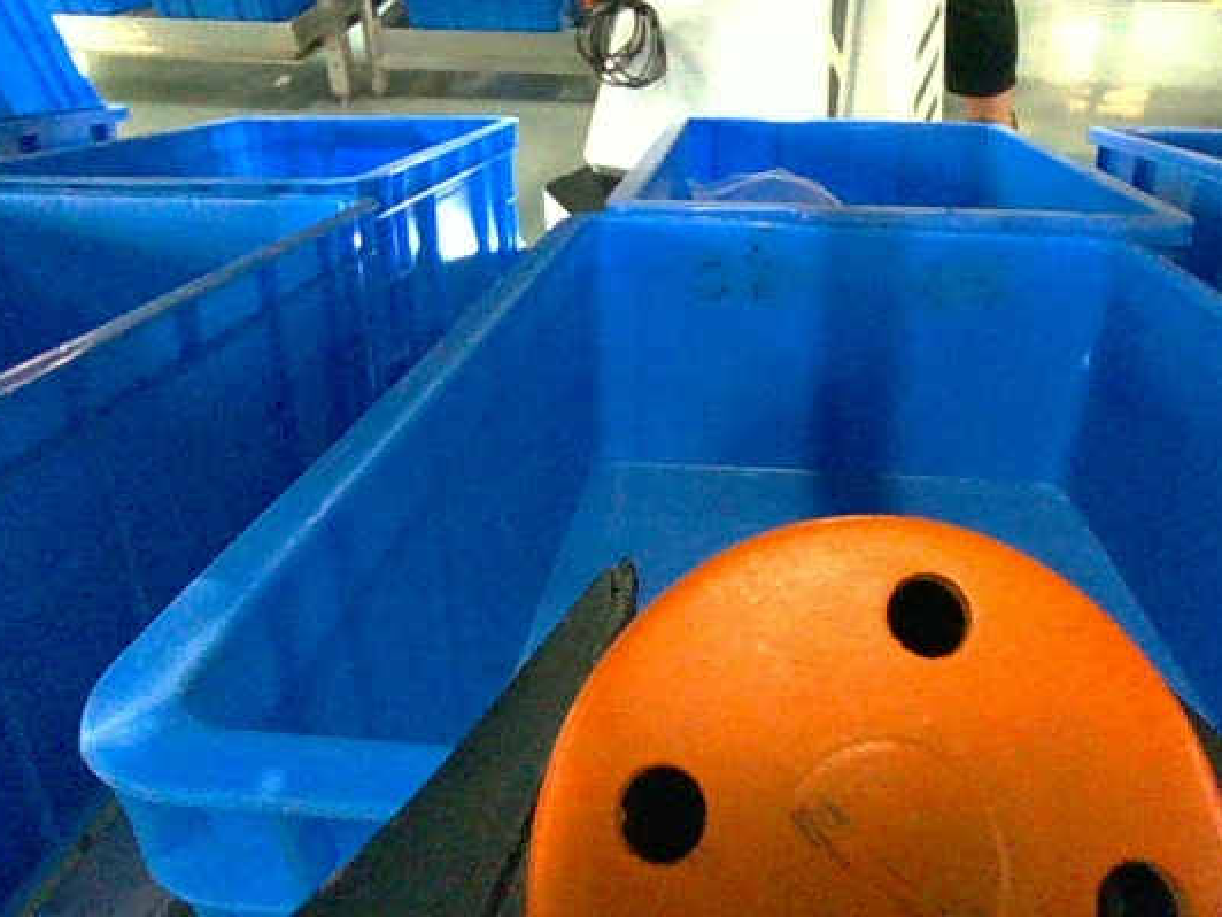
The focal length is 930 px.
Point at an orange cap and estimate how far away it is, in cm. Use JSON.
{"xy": [874, 715], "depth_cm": 6.1}
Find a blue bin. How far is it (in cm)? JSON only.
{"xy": [956, 175], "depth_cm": 98.9}
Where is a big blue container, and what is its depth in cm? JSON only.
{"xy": [681, 387], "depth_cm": 55.8}
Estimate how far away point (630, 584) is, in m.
0.10
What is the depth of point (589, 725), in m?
0.06
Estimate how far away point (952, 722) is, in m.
0.06
